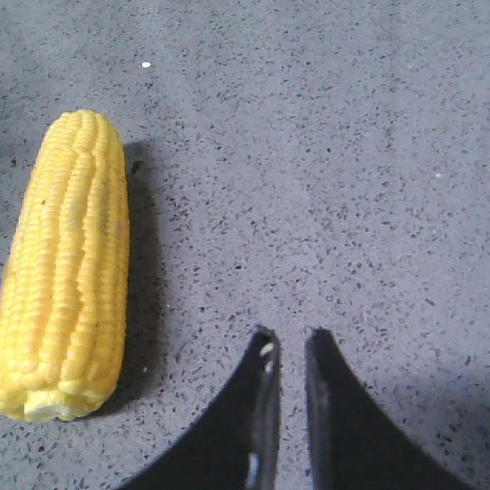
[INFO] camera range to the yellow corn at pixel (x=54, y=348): 0.184 m.
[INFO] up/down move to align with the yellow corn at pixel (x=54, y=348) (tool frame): 0.034 m down.
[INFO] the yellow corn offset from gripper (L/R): 0.084 m to the left.
